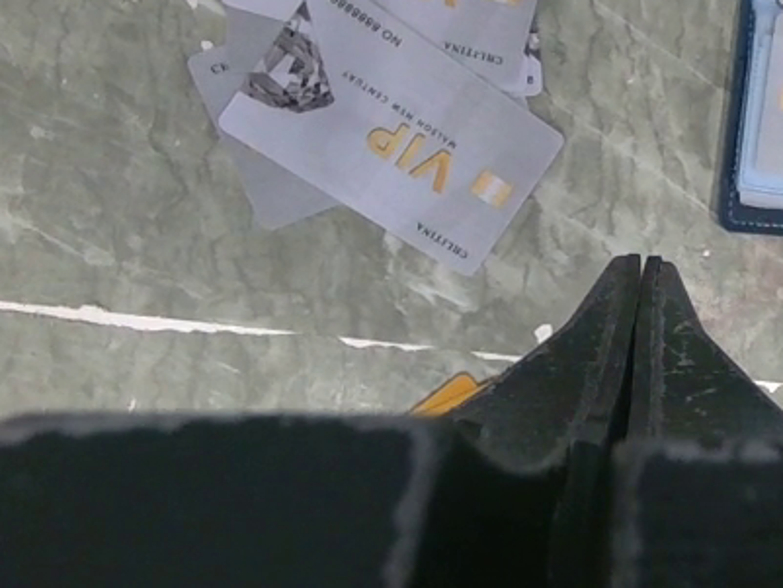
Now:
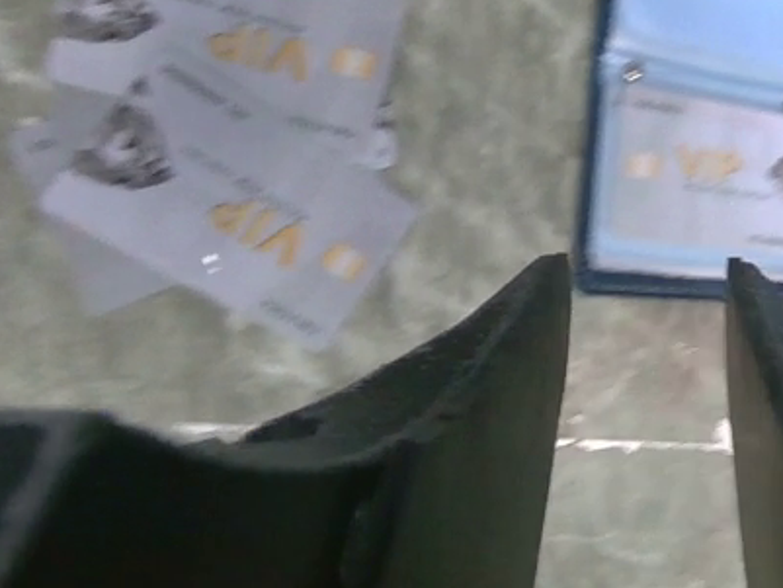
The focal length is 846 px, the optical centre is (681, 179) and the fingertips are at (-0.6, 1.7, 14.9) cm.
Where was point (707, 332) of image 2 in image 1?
out of view
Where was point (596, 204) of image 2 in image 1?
[744, 137]
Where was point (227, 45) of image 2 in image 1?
out of view
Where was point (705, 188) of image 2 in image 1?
out of view
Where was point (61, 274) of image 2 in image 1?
[236, 191]
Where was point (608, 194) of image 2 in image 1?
[756, 127]
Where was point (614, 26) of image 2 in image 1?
out of view
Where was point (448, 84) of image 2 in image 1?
[596, 11]
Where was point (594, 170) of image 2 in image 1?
[743, 103]
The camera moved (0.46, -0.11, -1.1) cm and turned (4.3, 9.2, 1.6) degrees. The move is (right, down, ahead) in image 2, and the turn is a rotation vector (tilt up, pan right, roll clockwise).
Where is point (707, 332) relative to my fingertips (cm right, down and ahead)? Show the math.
In image 1: out of view, so can't triangulate
Depth by eye ≈ 32.3 cm
Right of the camera = (x - centre x) × depth / focal length = (707 - 681) × 32.3 / 846 = 1.0 cm
Down from the camera = (y - centre y) × depth / focal length = (332 - 179) × 32.3 / 846 = 5.8 cm
Offset = (right, down, depth) - fingertips = (1.0, 5.8, 32.3) - (-0.6, 1.7, 14.9) = (1.6, 4.1, 17.4) cm
If I closed now, would that point be between the fingertips? no
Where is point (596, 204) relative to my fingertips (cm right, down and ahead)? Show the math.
In image 1: (744, 137)
Lens distortion: small, but the shift is too small to rely on once the turn is undone
Depth by eye ≈ 29.3 cm
Right of the camera = (x - centre x) × depth / focal length = (596 - 681) × 29.3 / 846 = -2.9 cm
Down from the camera = (y - centre y) × depth / focal length = (204 - 179) × 29.3 / 846 = 0.9 cm
Offset = (right, down, depth) - fingertips = (-2.9, 0.9, 29.3) - (-0.6, 1.7, 14.9) = (-2.3, -0.8, 14.4) cm
If I closed now, would that point be between the fingertips? no
